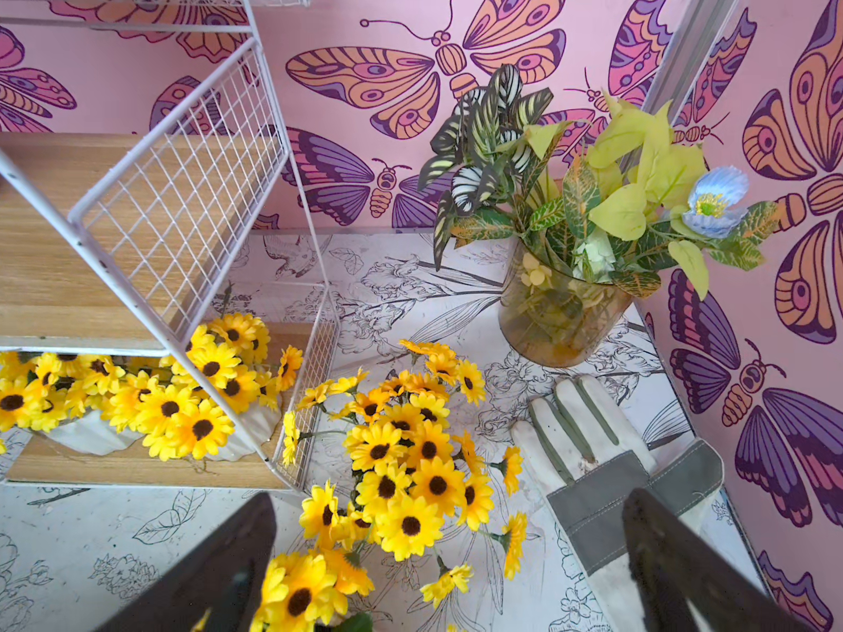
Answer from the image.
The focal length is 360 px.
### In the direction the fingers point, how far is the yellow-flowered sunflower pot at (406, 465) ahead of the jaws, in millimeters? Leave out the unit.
117

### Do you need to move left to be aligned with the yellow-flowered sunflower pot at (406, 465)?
Yes

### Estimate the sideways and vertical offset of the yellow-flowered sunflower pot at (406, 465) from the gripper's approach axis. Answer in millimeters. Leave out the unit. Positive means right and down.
(-32, 117)

